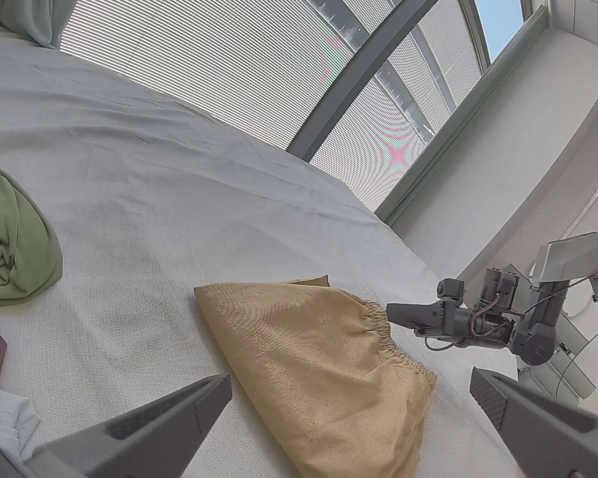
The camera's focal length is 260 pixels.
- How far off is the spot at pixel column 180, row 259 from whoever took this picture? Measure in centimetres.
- 29.0 cm
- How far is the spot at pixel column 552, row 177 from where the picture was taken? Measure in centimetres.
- 152.3 cm
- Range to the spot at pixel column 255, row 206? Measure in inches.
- 21.0 in
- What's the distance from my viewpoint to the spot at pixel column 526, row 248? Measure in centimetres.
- 185.7 cm
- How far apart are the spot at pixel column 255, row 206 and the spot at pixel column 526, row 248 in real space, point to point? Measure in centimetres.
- 263.2 cm
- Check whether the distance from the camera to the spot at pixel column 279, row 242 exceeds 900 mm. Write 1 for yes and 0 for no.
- 0
